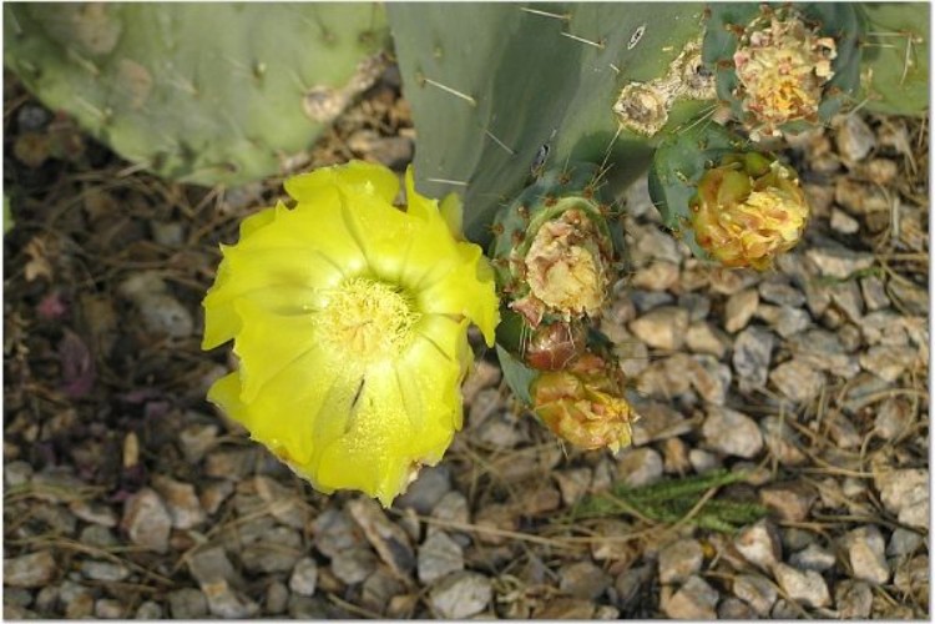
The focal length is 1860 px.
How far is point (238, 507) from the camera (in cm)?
66.7
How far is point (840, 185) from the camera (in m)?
0.693
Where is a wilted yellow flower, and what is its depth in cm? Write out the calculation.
Location: (350, 328)
Edge pixels: (343, 488), (358, 161)
Span in pixels = sqrt((358 - 343)^2 + (488 - 161)^2) = 327 px
Physical span: about 8.2 cm
Distance from the camera = focal length * physical span / span in pixels = 1860 * 8.2 / 327 = 46.6 cm
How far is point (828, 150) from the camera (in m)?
0.700
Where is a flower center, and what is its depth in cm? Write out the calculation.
Location: (368, 320)
Edge pixels: (318, 315), (413, 325)
Span in pixels = sqrt((413 - 318)^2 + (325 - 315)^2) = 96 px
Physical span: about 2.4 cm
Distance from the camera = focal length * physical span / span in pixels = 1860 * 2.4 / 96 = 46.5 cm
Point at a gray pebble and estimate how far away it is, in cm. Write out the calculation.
Location: (839, 261)
Edge pixels: (805, 255), (873, 265)
Span in pixels = sqrt((873 - 805)^2 + (265 - 255)^2) = 69 px
Physical span: about 2.5 cm
Distance from the camera = focal length * physical span / span in pixels = 1860 * 2.5 / 69 = 67.4 cm
